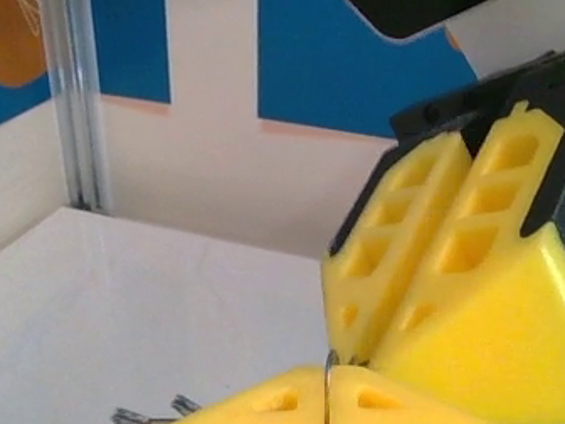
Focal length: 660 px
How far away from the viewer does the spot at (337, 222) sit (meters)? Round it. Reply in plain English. That's 0.77m.
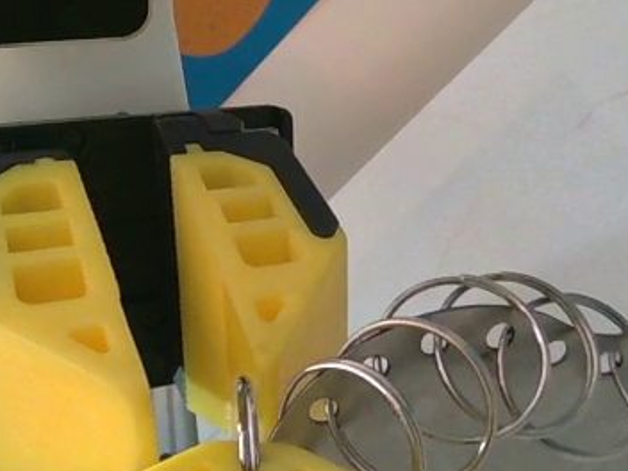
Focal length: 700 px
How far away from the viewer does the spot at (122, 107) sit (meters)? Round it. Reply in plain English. That's 0.16m.
